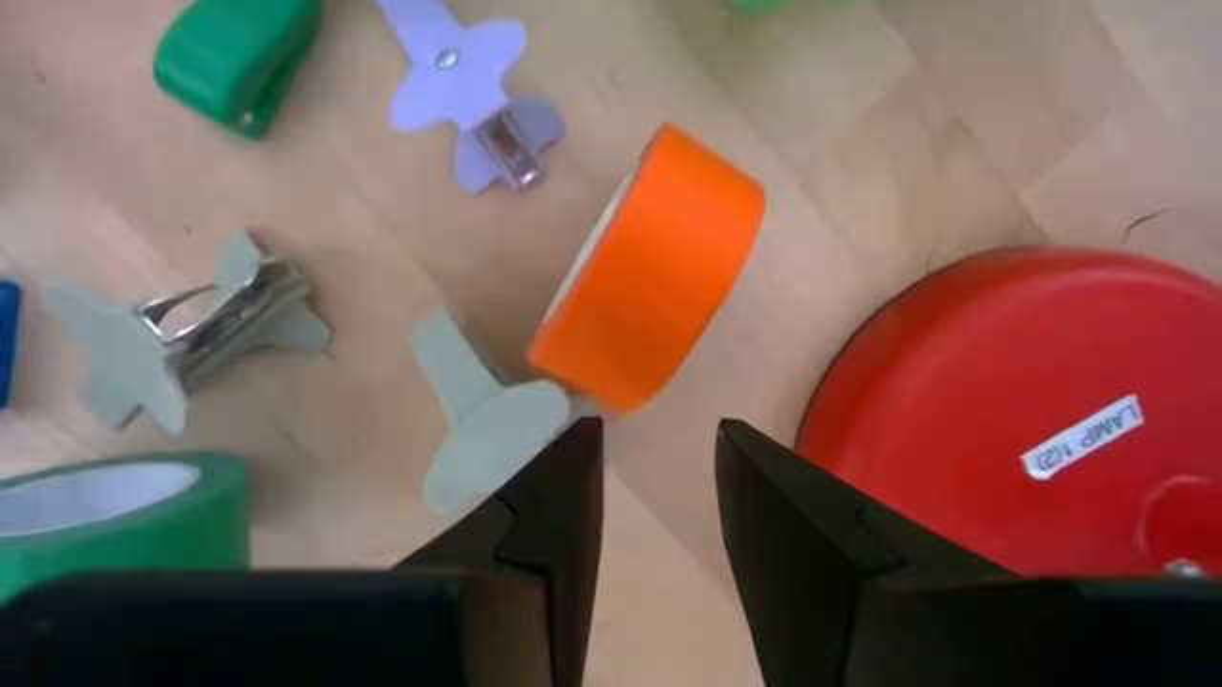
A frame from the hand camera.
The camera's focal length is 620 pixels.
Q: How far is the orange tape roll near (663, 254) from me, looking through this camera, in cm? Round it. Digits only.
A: 11
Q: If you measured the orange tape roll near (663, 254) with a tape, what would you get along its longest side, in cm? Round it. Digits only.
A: 5
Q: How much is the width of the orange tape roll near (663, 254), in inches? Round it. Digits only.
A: 1
